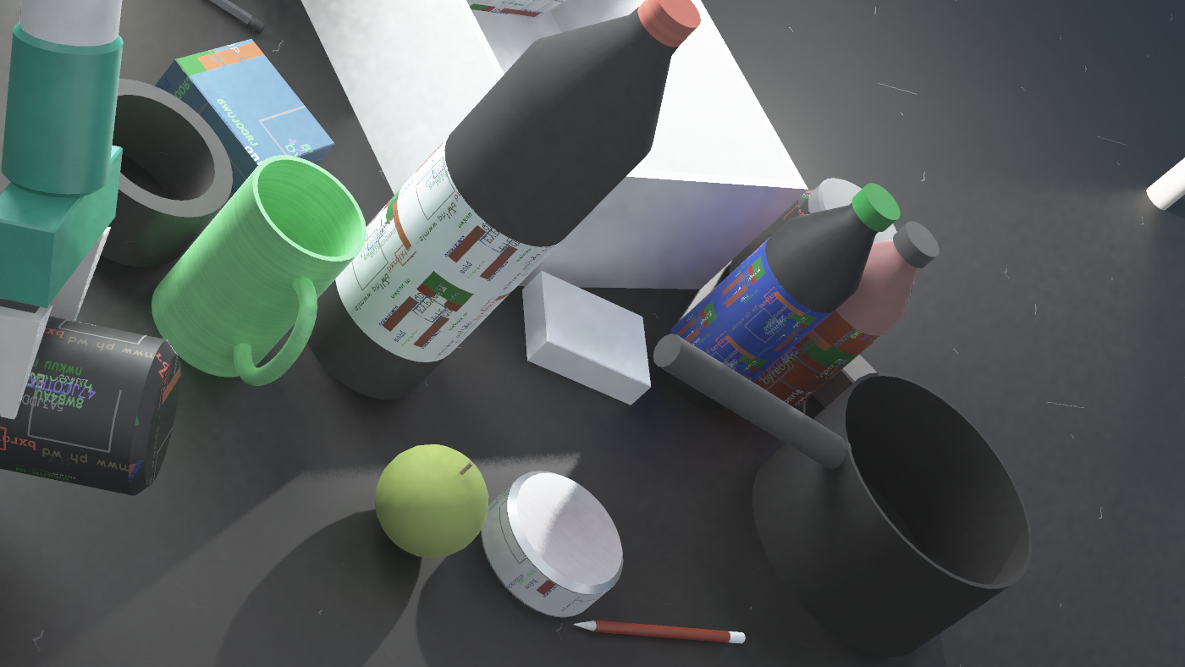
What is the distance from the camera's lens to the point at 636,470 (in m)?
1.457

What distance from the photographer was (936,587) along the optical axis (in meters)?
1.442

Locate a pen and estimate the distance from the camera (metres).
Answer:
[663, 631], 1.367 metres

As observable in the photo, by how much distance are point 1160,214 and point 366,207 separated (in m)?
1.059

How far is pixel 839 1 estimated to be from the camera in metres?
2.063

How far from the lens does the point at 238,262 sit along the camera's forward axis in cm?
121.4

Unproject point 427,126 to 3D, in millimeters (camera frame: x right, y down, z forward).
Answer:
(-106, -133, 1448)

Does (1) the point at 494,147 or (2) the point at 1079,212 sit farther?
(2) the point at 1079,212

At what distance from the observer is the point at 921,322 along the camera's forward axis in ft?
5.920

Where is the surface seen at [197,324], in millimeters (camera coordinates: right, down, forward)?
(-219, -5, 1243)

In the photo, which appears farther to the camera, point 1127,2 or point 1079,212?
point 1127,2

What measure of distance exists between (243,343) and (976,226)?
2.942 feet

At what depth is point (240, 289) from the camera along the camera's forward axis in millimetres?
1221

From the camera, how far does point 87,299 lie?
1241mm

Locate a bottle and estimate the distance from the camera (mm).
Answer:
(498, 197), 1231 mm

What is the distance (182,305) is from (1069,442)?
863 millimetres

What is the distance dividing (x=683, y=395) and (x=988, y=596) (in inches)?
9.64

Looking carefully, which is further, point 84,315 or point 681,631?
point 681,631

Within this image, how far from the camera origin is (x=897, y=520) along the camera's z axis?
1605mm
